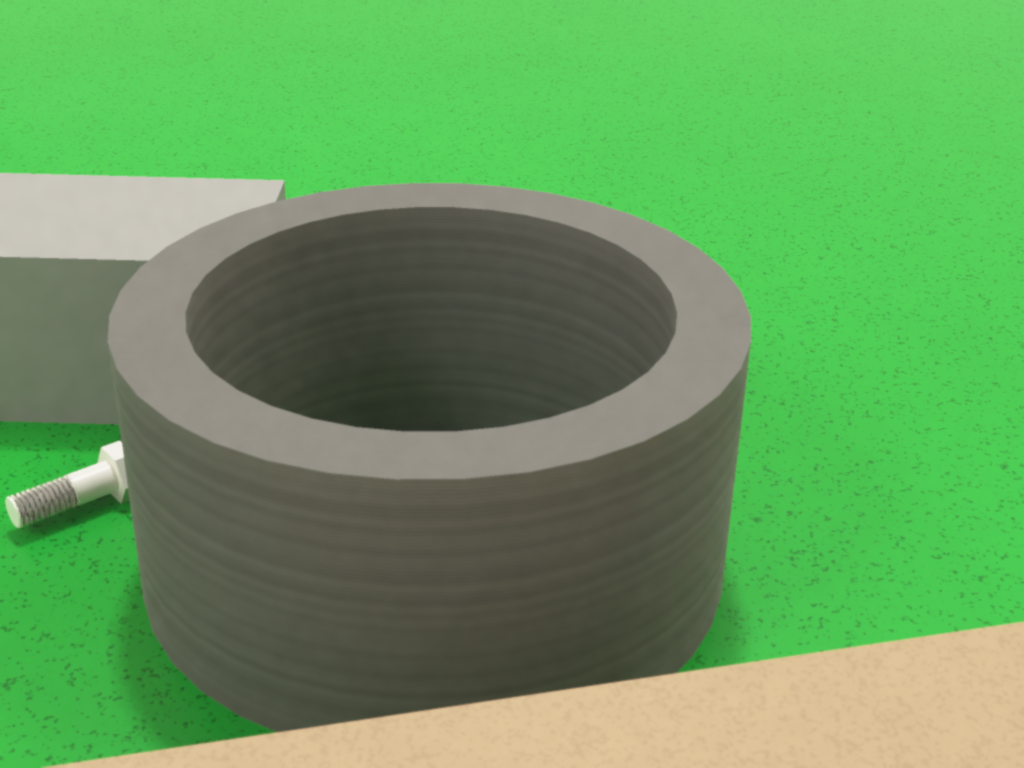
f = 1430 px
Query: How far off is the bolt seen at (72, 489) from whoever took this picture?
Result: Approximately 25.1 cm.
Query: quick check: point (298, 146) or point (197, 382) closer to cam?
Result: Point (197, 382).
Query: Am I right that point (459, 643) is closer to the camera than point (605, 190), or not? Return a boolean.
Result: True
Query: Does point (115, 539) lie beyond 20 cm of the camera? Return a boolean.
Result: True
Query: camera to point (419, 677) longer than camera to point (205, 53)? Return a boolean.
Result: False
